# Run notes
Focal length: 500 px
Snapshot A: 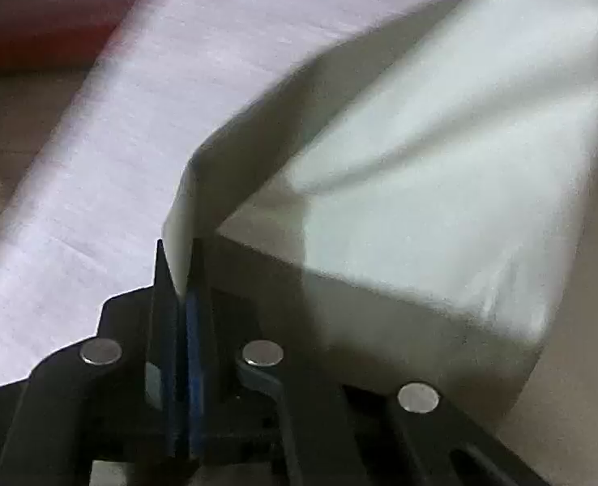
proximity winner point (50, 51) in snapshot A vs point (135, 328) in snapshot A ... Point (135, 328) in snapshot A
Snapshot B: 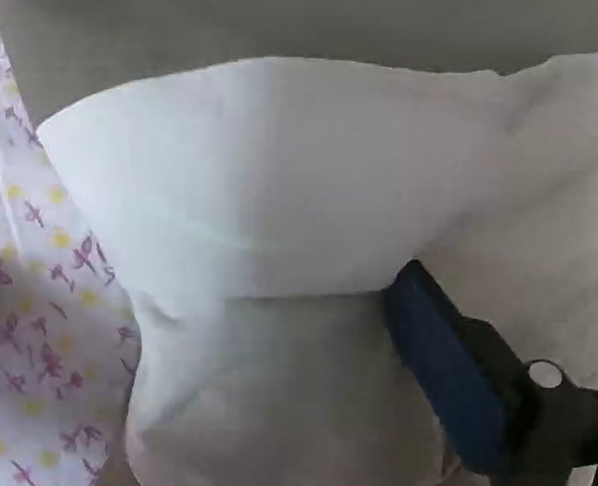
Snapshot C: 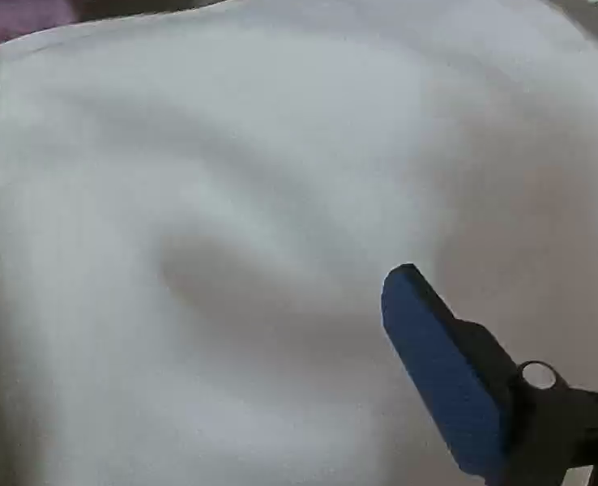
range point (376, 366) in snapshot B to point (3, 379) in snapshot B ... 8.4 cm
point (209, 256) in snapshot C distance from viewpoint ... 17.3 cm
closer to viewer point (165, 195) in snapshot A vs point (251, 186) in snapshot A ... Point (251, 186) in snapshot A
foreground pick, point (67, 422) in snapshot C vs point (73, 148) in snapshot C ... Point (67, 422) in snapshot C
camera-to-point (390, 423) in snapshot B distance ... 11.1 cm
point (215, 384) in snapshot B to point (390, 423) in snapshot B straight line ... 4.2 cm
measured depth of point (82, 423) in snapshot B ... 10.1 cm
